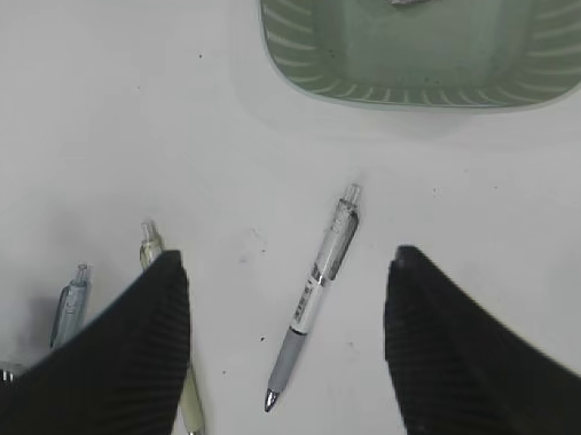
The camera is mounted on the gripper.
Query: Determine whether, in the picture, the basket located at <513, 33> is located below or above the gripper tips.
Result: above
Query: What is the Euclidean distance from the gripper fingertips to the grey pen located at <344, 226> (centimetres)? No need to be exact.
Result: 22 centimetres
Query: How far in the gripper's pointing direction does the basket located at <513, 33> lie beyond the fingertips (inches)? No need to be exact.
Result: 8 inches
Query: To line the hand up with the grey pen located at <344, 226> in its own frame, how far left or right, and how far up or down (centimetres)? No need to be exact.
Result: 4 centimetres to the right, 11 centimetres down
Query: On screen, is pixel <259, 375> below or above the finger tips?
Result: below
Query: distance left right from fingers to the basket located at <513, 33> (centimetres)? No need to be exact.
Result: 13 centimetres to the right
